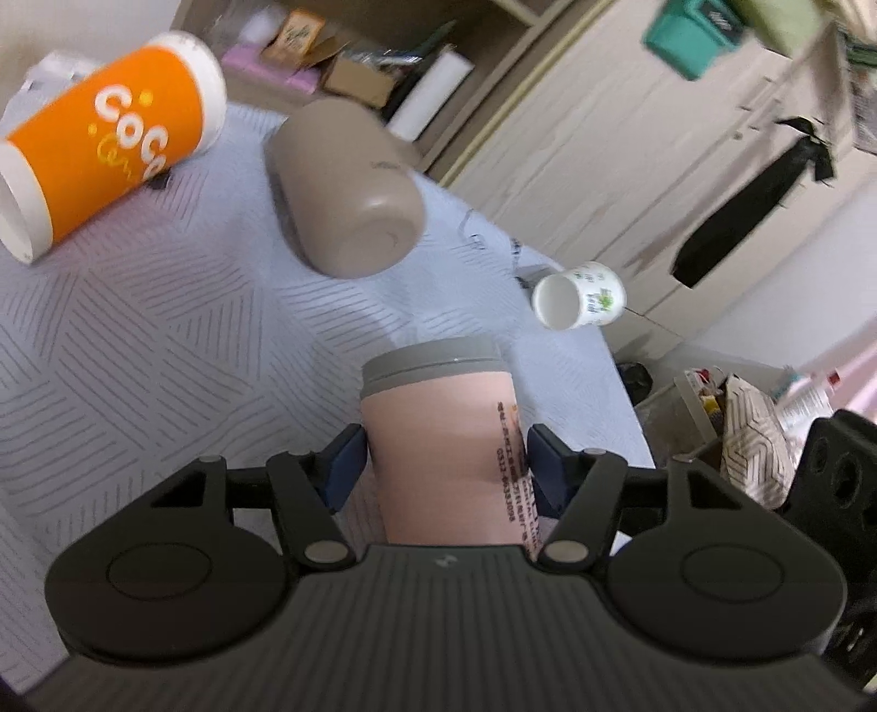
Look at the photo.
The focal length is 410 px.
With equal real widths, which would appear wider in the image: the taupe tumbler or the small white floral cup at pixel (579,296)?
The taupe tumbler.
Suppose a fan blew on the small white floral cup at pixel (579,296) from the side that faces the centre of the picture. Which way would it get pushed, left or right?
Right.
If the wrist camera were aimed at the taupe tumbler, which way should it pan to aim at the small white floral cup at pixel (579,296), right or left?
Right.
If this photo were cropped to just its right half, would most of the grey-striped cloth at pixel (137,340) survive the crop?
No.
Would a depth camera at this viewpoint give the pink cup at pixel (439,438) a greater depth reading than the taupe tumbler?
No.
